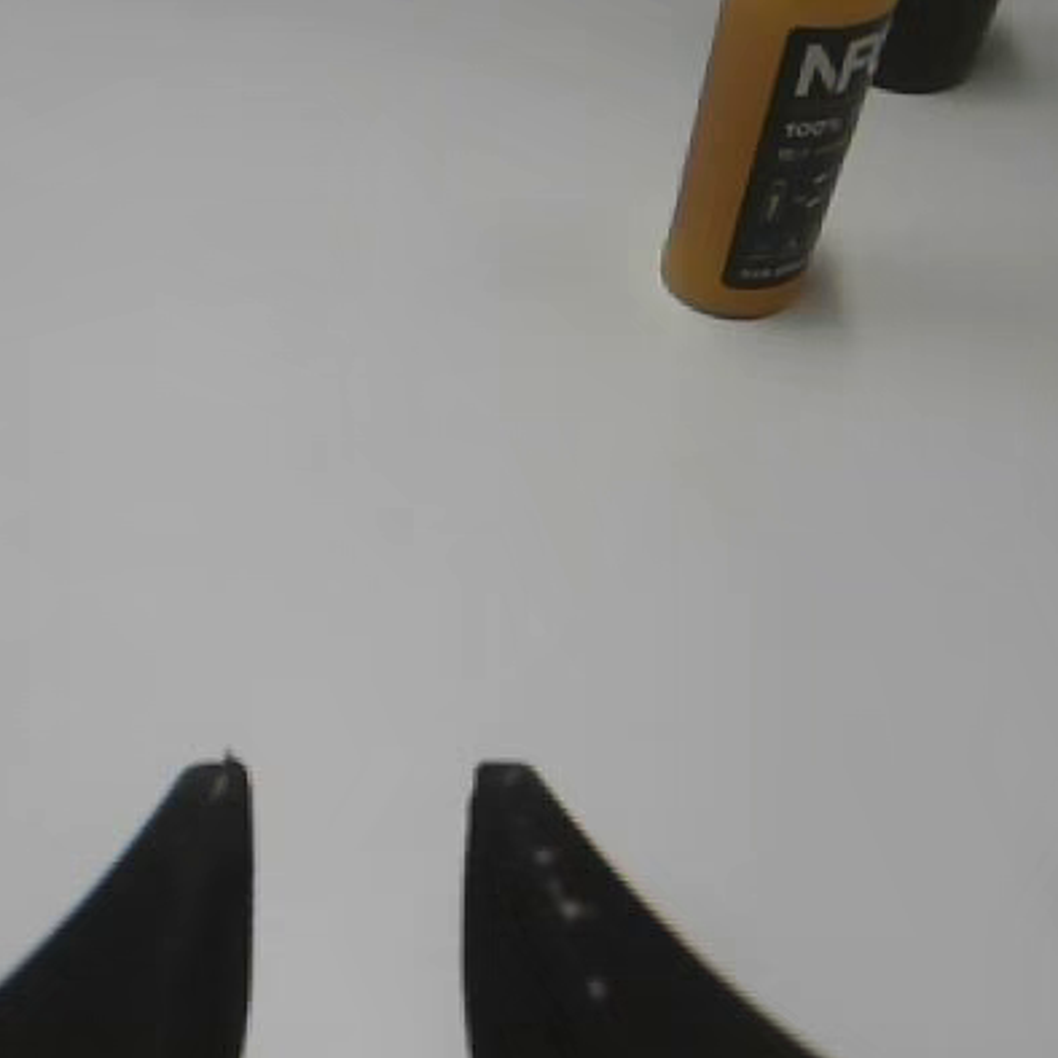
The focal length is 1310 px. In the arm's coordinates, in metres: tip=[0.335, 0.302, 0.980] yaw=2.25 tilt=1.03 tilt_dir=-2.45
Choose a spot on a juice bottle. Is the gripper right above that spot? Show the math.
Juice bottle: at (785, 108)
Going straight down, the gripper lands: below the image
Error right in the image ~ 0.139 m
Error up in the image ~ 0.328 m
Image right, in the arm's axes = (cos(yaw), sin(yaw)) = (cos(2.25), sin(2.25)) = (-0.628, 0.778)
Image up, in the arm's axes = (-sin(yaw), cos(yaw)) = (-0.778, -0.628)
Move = error right * image right + error up * image up = 0.139 * (-0.628, 0.778) + 0.328 * (-0.778, -0.628) = (-0.342, -0.098) m
Target = tip + move = (0.335, 0.302) + (-0.342, -0.098) = (-0.007, 0.204) m
Distance to move = sqrt((-0.342)**2 + (-0.098)**2) = 0.356 m
Lined up (within 0.02 m)? 0.356 >= 0.02, so no
